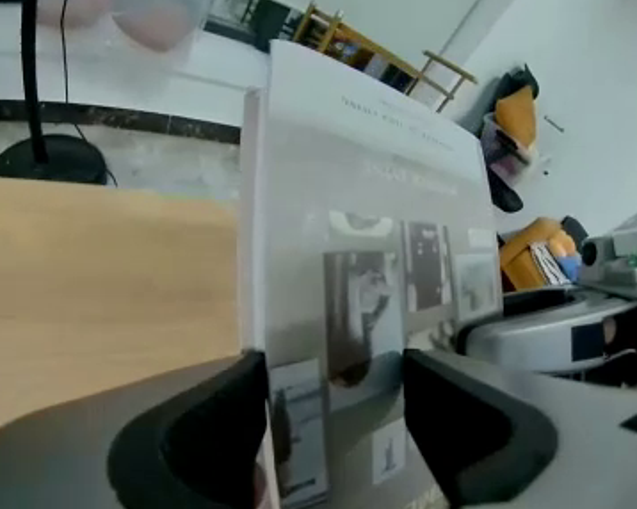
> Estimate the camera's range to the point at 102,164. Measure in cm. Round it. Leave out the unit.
70
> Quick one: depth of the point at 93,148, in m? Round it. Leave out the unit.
0.70
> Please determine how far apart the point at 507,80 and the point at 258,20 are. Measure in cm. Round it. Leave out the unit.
145
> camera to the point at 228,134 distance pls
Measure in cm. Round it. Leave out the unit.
106
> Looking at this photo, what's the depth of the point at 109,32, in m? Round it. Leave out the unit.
0.50
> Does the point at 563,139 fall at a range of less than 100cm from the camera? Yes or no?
no
